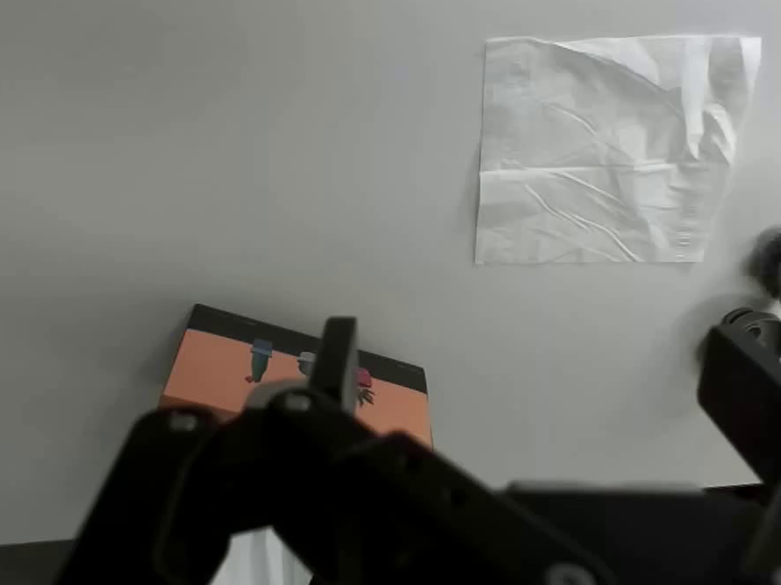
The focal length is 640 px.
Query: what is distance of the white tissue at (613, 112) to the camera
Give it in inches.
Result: The depth is 20.6 inches.
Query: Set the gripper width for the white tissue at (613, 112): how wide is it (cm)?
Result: 21.6 centimeters or so.
